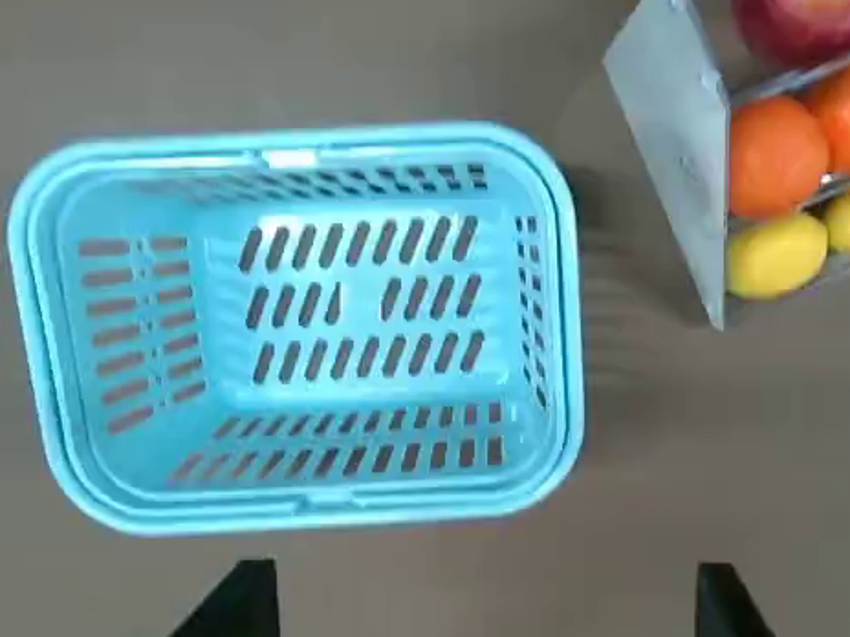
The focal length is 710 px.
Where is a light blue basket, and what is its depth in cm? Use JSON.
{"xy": [292, 328], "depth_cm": 59.2}
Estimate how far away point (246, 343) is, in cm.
59.2
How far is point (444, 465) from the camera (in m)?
0.471
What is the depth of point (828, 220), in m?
0.561
